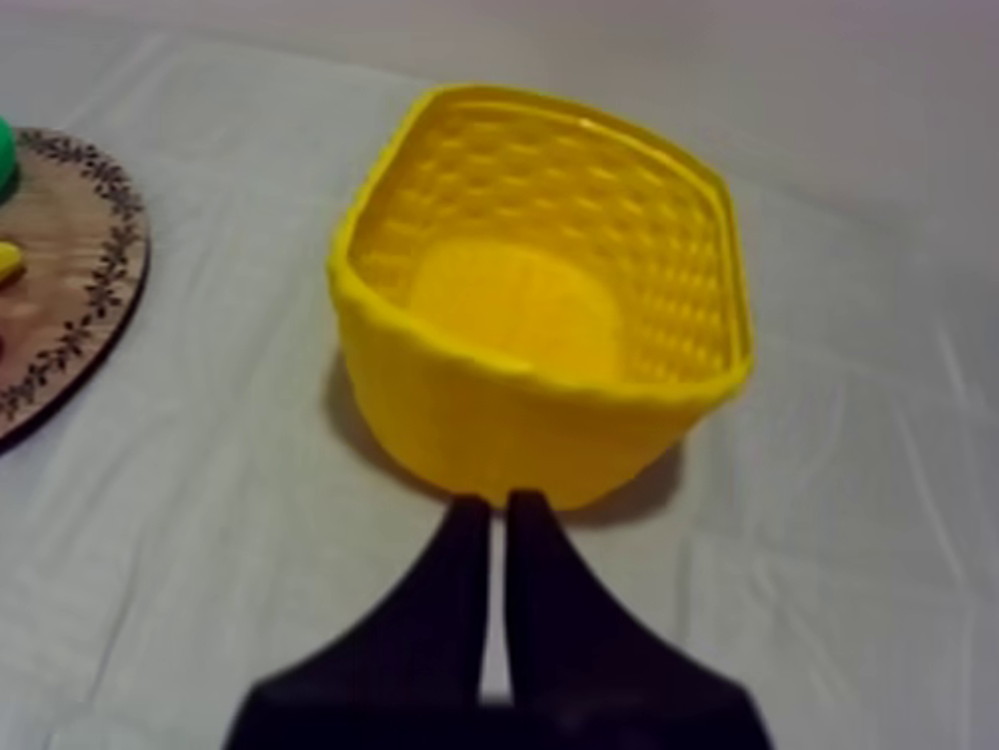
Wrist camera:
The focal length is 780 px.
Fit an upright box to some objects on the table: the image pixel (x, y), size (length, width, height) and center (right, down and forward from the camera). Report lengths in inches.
1. yellow plastic basket: [529, 290]; [8.7, 7.1, 4.3]; [0.8, -1.6, 15.1] in

